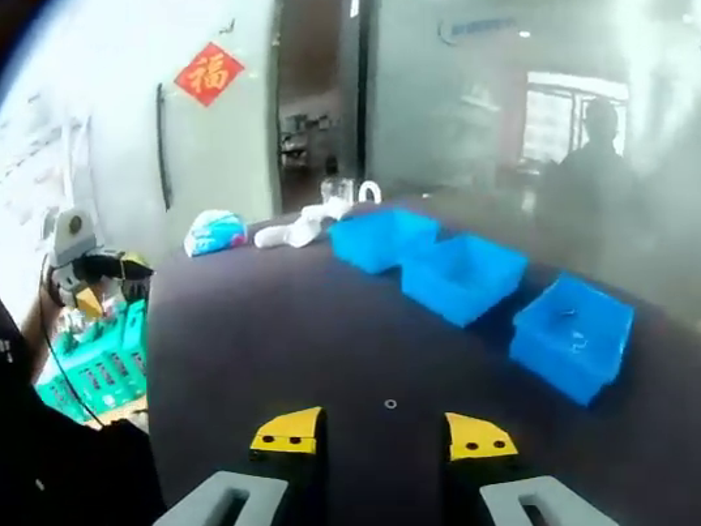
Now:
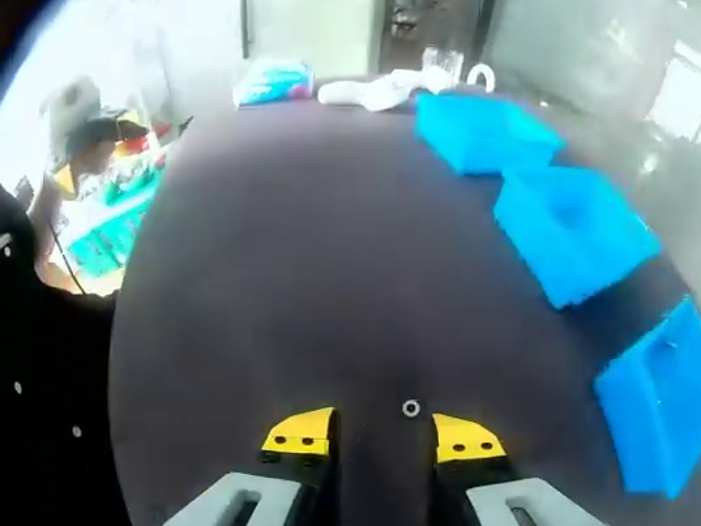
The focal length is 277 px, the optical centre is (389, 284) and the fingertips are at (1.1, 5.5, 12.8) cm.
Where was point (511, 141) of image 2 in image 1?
[403, 237]
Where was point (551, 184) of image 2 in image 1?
[436, 256]
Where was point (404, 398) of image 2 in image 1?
[383, 399]
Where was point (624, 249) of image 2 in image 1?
[501, 275]
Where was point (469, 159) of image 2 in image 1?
[376, 263]
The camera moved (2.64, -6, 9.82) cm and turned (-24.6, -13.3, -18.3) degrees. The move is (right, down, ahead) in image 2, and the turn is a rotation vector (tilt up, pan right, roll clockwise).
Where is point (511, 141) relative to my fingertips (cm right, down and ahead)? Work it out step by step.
In image 1: (403, 237)
Lens distortion: too large to triangulate
Depth: about 24.6 cm
Right of the camera: about 12.9 cm
Down from the camera: about -15.2 cm
From the fingertips = (right, down, depth) - fingertips = (12.9, -15.2, 24.6) - (1.1, 5.5, 12.8) = (11.8, -20.7, 11.8) cm
Between the fingers? no
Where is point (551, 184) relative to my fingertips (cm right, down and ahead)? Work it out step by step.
In image 1: (436, 256)
Lens distortion: too large to triangulate
Depth: about 22.3 cm
Right of the camera: about 15.7 cm
Down from the camera: about -9.7 cm
From the fingertips = (right, down, depth) - fingertips = (15.7, -9.7, 22.3) - (1.1, 5.5, 12.8) = (14.6, -15.2, 9.5) cm
Between the fingers? no
